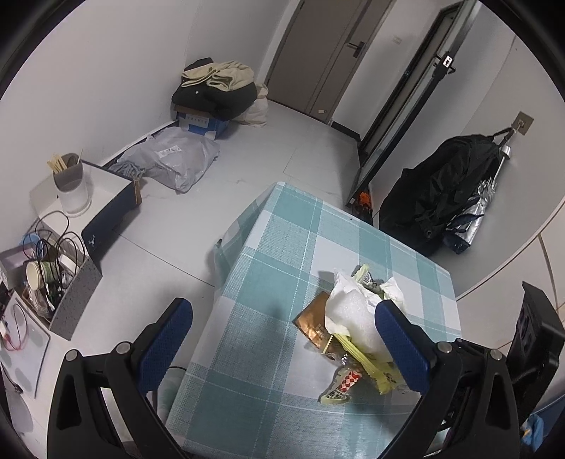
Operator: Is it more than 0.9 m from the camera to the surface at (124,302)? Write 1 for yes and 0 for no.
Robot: 0
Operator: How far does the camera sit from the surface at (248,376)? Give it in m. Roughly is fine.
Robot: 0.17 m.
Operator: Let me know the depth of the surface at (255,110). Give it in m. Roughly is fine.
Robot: 1.27 m.
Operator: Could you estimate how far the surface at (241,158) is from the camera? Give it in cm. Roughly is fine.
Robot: 110 cm.
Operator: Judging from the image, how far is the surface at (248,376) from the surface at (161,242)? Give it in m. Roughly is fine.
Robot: 0.62 m.
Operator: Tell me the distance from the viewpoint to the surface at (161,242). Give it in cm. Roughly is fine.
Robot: 65 cm.
